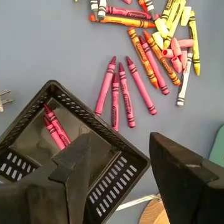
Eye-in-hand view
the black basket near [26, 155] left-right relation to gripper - Left
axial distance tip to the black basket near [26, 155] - 5 inches
